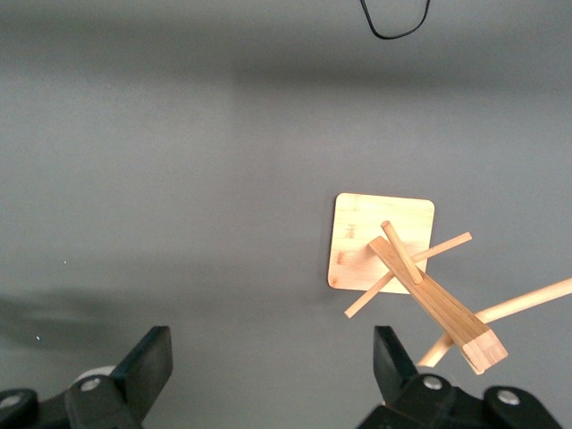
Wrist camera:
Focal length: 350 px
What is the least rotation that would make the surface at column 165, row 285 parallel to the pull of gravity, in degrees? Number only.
90
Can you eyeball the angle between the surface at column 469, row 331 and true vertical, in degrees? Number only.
2
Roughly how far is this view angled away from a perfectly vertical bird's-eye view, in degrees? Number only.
7
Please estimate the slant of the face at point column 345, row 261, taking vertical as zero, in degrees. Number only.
87
